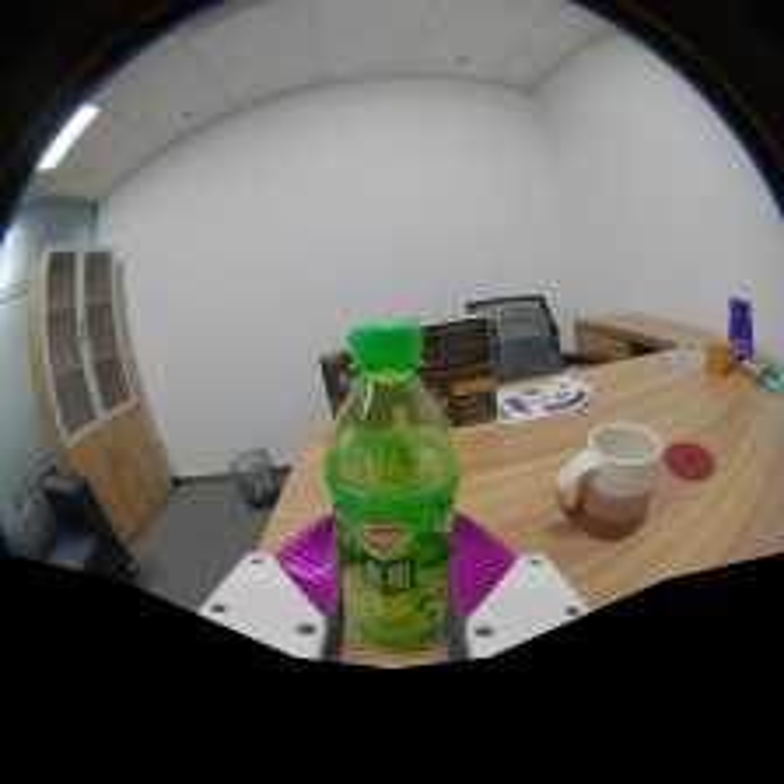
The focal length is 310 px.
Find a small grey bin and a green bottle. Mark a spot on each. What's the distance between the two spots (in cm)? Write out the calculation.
Small grey bin: at (250, 474), depth: about 152.7 cm
Green bottle: at (393, 491), depth: about 9.0 cm
Offset in the image plane: about 91.2 cm
Depth offset = 152.7 - 9.0 = 143.7 cm
Straight-line distance = sqrt(offset in the image plane^2 + depth offset^2) = sqrt(91.2^2 + 143.7^2) = 170.2 cm
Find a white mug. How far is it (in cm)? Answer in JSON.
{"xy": [617, 477], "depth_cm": 18.4}
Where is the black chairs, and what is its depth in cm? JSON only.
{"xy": [530, 341], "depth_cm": 118.1}
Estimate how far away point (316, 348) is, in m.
1.644
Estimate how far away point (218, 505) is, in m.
1.600
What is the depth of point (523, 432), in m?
0.418
